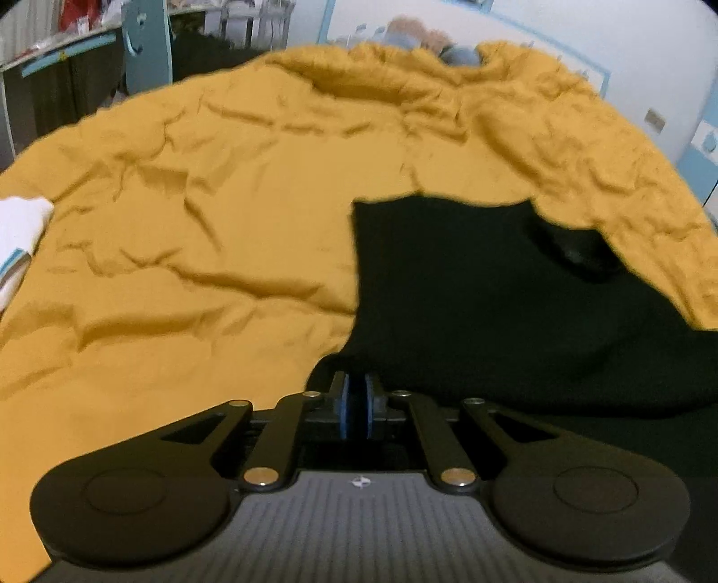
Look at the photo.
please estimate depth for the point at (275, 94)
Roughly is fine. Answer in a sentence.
The estimated depth of the point at (275, 94) from the camera is 0.53 m.
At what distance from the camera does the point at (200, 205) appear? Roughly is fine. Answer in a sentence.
The point at (200, 205) has a depth from the camera of 0.27 m.
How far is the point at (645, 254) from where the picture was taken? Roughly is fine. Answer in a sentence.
The camera is separated from the point at (645, 254) by 0.42 m.
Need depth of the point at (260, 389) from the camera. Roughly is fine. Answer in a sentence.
The distance between the camera and the point at (260, 389) comes out to 0.17 m.
